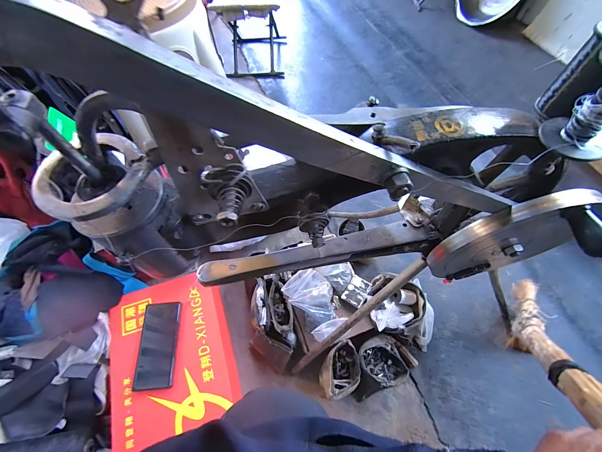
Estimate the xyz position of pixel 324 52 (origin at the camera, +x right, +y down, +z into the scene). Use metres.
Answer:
(0.092, -0.688, 1.107)

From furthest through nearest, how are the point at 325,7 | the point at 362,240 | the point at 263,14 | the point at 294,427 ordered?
the point at 325,7
the point at 263,14
the point at 362,240
the point at 294,427

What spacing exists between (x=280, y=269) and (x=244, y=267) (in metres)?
0.040

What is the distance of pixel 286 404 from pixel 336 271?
1.198 feet

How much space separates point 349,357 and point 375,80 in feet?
3.128

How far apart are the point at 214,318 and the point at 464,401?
0.560 m

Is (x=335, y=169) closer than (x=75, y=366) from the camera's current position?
Yes

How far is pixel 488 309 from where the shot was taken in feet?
2.198

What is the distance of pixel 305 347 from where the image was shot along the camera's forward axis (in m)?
0.597

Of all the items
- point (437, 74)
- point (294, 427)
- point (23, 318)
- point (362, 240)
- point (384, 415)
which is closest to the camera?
point (294, 427)

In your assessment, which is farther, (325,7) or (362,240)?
(325,7)

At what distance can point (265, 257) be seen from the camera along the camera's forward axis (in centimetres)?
31.2

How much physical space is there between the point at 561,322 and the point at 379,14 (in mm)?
1287

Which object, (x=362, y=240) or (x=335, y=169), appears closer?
(x=335, y=169)

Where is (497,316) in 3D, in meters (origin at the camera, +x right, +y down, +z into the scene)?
(0.463, 0.213, 0.658)

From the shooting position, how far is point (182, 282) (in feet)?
1.984

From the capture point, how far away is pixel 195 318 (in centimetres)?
57.4

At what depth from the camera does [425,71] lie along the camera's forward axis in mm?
1036

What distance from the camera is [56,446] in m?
0.459

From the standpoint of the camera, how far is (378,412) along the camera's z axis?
0.596 metres

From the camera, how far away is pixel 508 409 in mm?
572

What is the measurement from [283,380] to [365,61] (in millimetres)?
1105

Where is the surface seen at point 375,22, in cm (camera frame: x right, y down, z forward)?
(31.3, -85.5, 117.2)
